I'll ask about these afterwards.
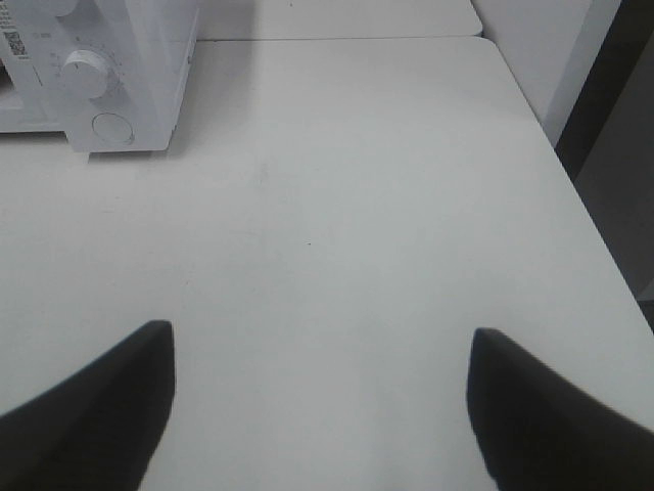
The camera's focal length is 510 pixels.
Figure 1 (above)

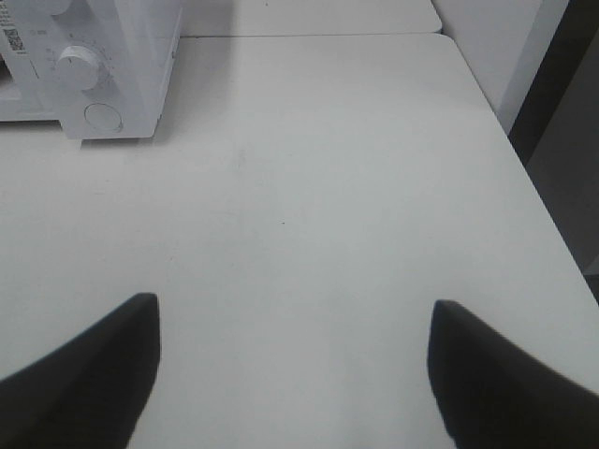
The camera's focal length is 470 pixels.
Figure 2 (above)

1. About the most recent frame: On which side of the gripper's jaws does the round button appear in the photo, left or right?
left
